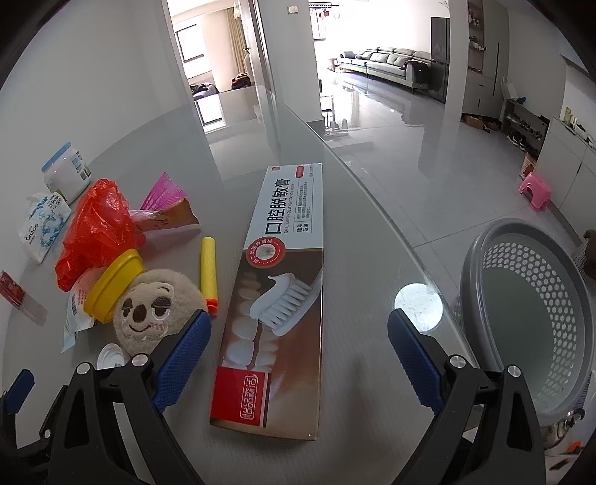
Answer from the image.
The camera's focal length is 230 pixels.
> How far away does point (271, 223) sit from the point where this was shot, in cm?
The camera is separated from point (271, 223) by 15.7 cm.
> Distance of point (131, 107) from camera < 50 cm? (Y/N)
N
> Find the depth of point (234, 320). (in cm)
The distance from the camera to point (234, 320) is 11.7 cm.
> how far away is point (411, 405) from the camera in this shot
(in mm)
Point (411, 405) has a depth from the camera of 106 mm.
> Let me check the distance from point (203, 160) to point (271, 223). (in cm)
Taking depth into account, point (203, 160) and point (271, 223) are 25.3 cm apart.
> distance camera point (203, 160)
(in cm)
The distance from the camera to point (203, 160) is 32.7 cm.
